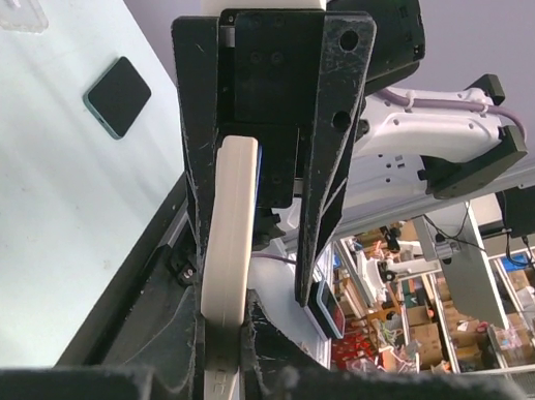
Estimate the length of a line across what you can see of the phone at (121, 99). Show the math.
Physical size ≈ 7.1 cm
Edge pixels: (100, 77), (137, 115)
Apparent size = √((137 − 100)² + (115 − 77)²) = 53 px
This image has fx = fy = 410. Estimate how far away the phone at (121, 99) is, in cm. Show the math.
Distance = focal length × physical size ÷ apparent size = 410 × 7.1 ÷ 53 = 54.9 cm
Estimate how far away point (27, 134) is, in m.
0.425
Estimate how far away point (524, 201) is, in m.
0.905
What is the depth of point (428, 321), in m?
4.272
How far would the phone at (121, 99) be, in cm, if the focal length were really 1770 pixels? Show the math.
Distance = focal length × physical size ÷ apparent size = 1770 × 7.1 ÷ 53 = 237.1 cm
